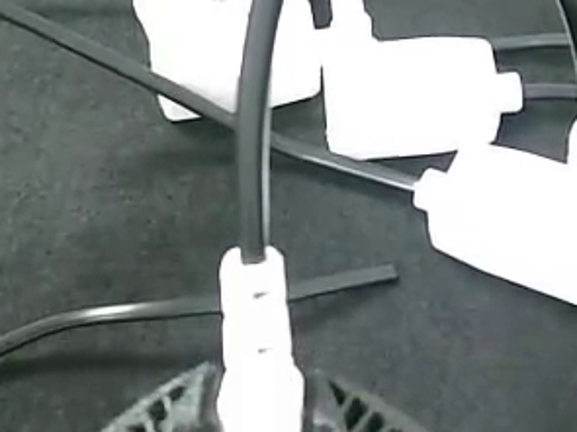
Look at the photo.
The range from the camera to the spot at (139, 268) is 0.25 m.
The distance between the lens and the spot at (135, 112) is 0.28 m.
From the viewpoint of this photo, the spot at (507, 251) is 0.23 m away.
